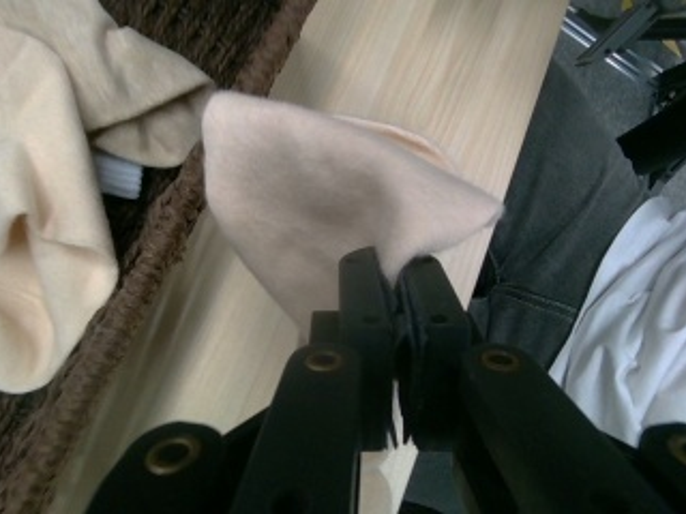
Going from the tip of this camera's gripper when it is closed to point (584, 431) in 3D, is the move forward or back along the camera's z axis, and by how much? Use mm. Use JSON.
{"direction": "back", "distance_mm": 57}

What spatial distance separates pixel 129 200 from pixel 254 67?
0.387 feet

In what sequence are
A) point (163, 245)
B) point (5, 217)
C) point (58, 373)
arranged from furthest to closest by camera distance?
point (58, 373), point (5, 217), point (163, 245)

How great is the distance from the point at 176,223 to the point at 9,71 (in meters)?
0.121

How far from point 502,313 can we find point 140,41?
1.083 ft

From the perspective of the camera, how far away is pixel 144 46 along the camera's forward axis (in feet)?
0.685

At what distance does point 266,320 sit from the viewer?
247 millimetres

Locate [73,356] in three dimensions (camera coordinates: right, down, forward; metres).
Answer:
(-0.107, 0.039, 0.183)

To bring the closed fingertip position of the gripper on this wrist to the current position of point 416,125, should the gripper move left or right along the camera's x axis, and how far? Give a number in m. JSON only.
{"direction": "right", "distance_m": 0.037}

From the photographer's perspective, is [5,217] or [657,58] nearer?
[5,217]

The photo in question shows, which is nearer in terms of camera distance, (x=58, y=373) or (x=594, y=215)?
(x=58, y=373)

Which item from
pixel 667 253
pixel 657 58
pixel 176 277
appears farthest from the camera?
pixel 657 58

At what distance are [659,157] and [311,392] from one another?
59.7cm

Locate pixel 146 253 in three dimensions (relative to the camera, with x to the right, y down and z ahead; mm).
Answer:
(-54, -1, 128)

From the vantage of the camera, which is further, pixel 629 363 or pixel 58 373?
pixel 629 363

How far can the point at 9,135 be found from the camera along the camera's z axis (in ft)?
0.594

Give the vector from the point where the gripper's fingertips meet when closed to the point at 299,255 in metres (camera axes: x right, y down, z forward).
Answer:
(-0.022, -0.008, 0.028)

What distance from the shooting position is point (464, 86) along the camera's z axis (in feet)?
1.003

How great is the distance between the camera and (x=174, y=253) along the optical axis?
0.133m

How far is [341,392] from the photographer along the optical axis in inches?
2.52

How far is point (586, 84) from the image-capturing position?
123.4 cm

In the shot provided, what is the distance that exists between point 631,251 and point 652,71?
1.243 m

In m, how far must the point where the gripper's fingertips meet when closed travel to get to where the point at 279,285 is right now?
0.045

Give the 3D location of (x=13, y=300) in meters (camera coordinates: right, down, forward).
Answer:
(-0.141, 0.019, 0.197)

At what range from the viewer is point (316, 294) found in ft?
0.485

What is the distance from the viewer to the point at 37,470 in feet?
0.374
